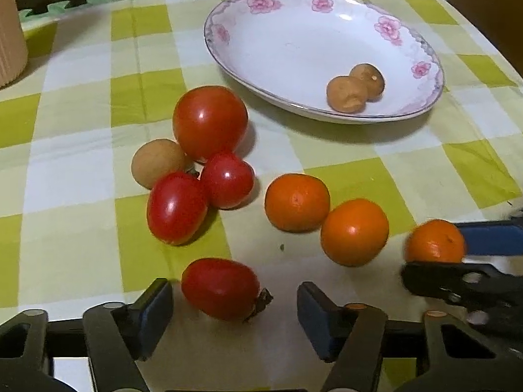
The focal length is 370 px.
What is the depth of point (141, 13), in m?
0.314
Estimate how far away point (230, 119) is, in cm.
19.5
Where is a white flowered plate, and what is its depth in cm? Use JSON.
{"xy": [283, 40], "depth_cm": 28.5}
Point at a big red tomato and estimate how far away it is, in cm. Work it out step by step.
Position in the image: (209, 117)
Edges: (174, 135), (245, 106)
Apparent size = √((245 − 174)² + (135 − 106)²) = 77 px
Real size ≈ 4.2 cm
Depth = focal length × real size ÷ apparent size = 370 × 4.2 ÷ 77 = 20.2 cm
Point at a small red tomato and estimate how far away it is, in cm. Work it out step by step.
Position in the image: (177, 208)
Edges: (160, 240), (192, 175)
Apparent size = √((192 − 160)² + (240 − 175)²) = 72 px
Real size ≈ 3.5 cm
Depth = focal length × real size ÷ apparent size = 370 × 3.5 ÷ 72 = 18.0 cm
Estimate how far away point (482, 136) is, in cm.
24.9
